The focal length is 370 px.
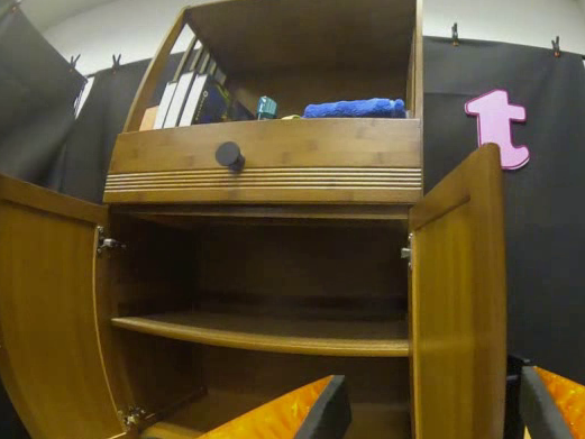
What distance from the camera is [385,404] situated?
812 millimetres

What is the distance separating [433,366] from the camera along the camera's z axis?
0.360 metres

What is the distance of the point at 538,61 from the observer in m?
0.968

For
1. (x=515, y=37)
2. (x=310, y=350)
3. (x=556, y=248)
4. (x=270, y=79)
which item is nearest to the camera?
(x=310, y=350)

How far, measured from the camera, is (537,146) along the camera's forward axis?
89.9 centimetres

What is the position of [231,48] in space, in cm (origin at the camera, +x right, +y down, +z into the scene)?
(-22.8, -56.4, 97.6)

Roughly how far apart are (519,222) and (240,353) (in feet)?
2.963

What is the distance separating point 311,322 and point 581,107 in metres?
1.167

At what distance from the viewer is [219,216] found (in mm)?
602

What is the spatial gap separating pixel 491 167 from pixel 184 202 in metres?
0.488

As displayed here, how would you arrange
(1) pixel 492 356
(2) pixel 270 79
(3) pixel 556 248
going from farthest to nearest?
(2) pixel 270 79 → (3) pixel 556 248 → (1) pixel 492 356

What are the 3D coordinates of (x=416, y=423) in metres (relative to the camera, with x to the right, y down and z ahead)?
(0.158, 0.358, 0.448)

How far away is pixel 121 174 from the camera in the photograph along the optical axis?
63.2 centimetres

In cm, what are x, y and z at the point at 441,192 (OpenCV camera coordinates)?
(15.2, -3.2, 34.5)

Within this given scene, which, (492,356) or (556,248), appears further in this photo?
(556,248)

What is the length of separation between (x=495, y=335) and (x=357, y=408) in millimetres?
780

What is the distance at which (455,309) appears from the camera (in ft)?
0.946

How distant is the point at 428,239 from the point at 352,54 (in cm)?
78.7

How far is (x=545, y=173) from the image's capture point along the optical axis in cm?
87.5

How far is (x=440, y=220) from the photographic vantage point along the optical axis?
0.349 metres

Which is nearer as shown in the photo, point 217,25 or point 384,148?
point 384,148

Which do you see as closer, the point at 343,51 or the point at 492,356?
the point at 492,356

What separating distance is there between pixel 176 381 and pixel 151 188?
55.2cm
